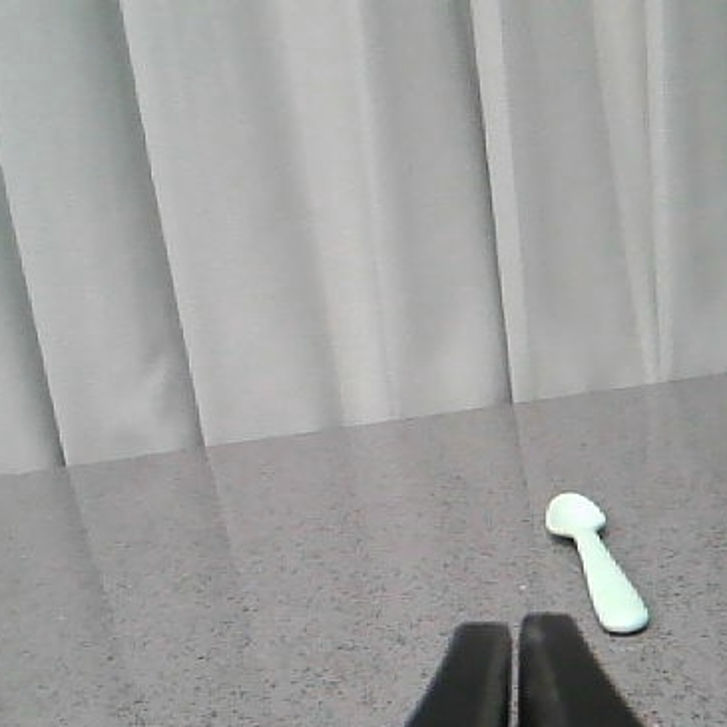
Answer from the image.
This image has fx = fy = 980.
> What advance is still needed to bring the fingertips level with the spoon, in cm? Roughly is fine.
About 39 centimeters
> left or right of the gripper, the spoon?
Right
